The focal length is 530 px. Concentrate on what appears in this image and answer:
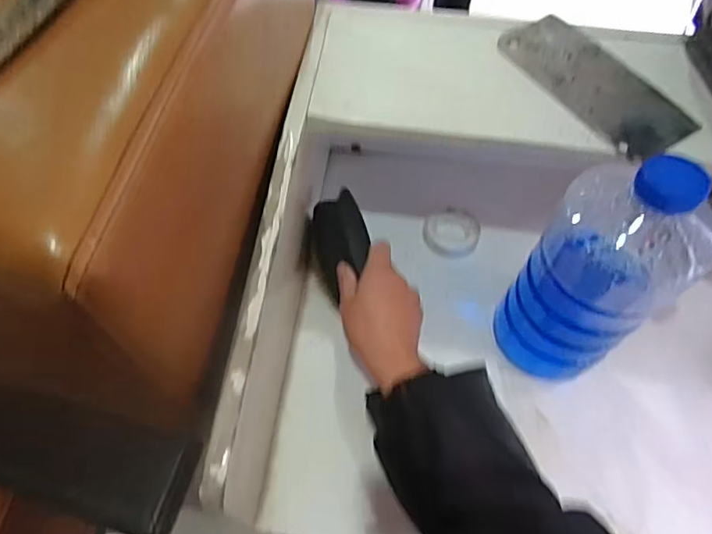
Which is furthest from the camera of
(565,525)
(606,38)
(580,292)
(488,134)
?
(606,38)

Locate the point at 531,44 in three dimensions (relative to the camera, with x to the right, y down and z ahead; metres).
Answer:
(0.161, -0.207, 0.497)

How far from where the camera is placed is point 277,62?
415mm

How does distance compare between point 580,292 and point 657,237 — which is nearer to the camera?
point 657,237

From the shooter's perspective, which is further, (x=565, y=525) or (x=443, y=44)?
(x=443, y=44)

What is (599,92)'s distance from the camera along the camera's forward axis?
472mm

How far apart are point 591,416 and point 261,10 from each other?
45.7 centimetres

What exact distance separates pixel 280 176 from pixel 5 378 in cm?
37.2

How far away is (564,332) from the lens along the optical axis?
454mm

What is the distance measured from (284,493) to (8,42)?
41.2 cm

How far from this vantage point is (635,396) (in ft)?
1.741

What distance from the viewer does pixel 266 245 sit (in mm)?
392

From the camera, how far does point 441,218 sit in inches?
24.34

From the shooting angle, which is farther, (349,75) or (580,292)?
(349,75)

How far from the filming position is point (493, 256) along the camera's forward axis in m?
0.609

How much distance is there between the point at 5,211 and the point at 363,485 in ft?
1.280

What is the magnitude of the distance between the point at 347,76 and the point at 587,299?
0.275 meters

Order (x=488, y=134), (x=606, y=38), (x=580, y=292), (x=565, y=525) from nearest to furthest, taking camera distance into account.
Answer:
(x=565, y=525) < (x=580, y=292) < (x=488, y=134) < (x=606, y=38)

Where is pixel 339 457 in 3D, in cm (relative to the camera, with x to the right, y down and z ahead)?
(-1.7, 17.8, 50.7)

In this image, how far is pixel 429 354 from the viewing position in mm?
561

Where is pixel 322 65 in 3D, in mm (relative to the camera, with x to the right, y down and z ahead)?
(-32, -187, 480)

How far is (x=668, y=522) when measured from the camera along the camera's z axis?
0.487 metres

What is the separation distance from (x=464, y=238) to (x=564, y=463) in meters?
0.245
